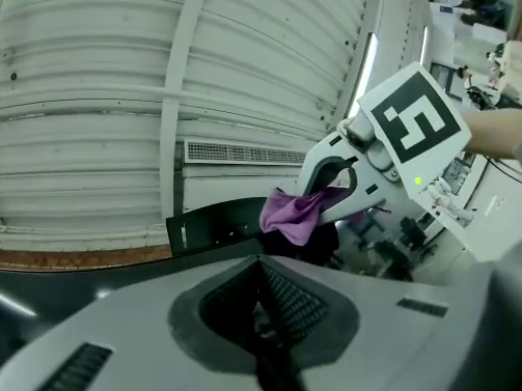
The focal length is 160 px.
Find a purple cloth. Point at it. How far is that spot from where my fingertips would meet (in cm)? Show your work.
Where the fingertips would meet: at (264, 251), depth ≈ 11.0 cm
Purple cloth: at (292, 215), depth ≈ 16.7 cm
Ahead = object depth − fingertip depth = 16.7 − 11.0 = 5.7 cm
Right of the fingertips ≈ 3.4 cm
Down from the fingertips ≈ -1.4 cm
Distance = √(ahead² + right² + down²) = √(5.7² + 3.4² + (-1.4)²) = 6.8 cm
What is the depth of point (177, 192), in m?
1.21
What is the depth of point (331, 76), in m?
1.56
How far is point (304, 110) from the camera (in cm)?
164.9
